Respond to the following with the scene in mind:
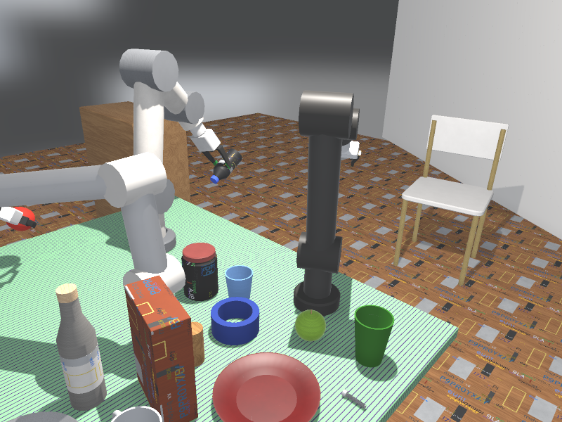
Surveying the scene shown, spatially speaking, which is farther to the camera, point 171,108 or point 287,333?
point 171,108

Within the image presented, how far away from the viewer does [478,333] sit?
2034 millimetres

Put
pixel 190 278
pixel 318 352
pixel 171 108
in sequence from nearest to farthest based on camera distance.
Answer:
1. pixel 318 352
2. pixel 190 278
3. pixel 171 108

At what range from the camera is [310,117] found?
0.776 metres

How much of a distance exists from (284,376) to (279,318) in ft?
0.593

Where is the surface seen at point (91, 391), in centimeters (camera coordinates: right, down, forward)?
(-32.4, 30.9, 72.8)

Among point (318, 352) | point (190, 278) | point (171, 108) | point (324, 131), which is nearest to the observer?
point (324, 131)

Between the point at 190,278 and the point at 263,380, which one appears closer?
the point at 263,380

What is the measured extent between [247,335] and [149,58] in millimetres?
715

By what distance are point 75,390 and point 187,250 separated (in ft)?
1.253

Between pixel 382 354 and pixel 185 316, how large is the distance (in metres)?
0.417

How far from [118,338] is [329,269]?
47.9cm

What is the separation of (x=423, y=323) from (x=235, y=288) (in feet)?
1.440

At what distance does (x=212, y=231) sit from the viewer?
137.7 centimetres

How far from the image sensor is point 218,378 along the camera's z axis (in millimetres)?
783

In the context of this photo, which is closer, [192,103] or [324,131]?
[324,131]

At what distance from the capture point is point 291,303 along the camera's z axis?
3.394 feet

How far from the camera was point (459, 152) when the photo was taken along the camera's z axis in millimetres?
2548

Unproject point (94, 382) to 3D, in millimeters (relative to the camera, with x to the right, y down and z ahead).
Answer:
(-319, 293, 727)

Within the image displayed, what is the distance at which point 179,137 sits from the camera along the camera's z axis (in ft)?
8.360

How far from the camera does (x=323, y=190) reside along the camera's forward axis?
85.9 centimetres

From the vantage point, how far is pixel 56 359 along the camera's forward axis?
0.845 meters

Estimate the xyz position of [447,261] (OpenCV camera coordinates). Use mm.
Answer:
(1037, 314, 2654)
